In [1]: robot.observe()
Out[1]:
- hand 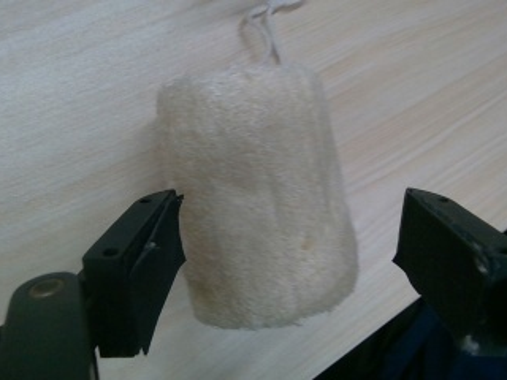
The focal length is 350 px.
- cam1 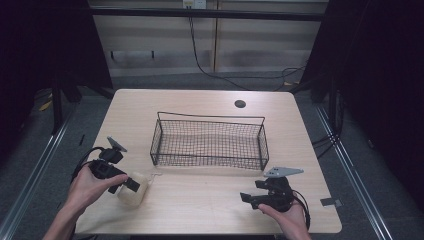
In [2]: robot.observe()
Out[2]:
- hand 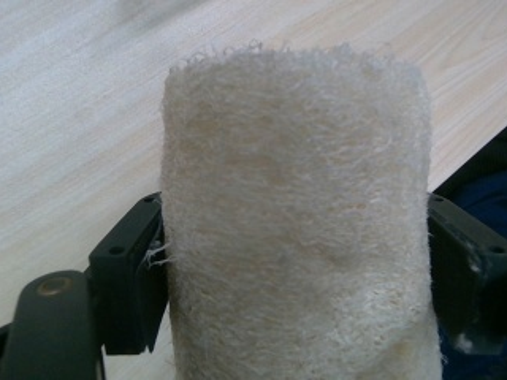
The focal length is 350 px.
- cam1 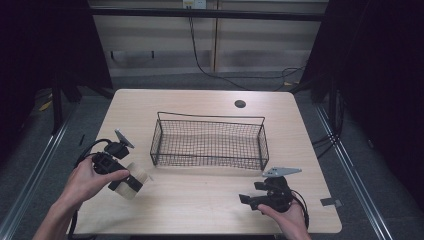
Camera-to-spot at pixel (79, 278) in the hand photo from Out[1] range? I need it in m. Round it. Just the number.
0.07
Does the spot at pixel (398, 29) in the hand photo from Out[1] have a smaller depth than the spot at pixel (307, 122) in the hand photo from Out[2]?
no
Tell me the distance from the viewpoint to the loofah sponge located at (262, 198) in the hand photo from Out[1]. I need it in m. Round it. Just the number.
0.10
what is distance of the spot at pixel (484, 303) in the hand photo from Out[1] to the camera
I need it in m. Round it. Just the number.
0.07
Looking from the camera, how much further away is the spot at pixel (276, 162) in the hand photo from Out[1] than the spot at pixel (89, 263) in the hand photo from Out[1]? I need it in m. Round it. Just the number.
0.03
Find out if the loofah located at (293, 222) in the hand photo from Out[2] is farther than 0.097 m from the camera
no
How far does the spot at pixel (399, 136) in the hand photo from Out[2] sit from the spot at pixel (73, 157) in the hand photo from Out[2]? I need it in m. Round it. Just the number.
0.15
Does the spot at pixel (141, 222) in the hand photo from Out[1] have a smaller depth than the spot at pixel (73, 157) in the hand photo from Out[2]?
yes
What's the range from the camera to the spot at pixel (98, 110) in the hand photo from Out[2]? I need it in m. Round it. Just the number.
0.17
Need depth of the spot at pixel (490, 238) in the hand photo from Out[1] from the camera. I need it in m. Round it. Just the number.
0.07
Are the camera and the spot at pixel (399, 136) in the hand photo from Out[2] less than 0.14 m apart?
yes
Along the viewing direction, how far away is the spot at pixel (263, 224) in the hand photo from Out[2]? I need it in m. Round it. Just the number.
0.06
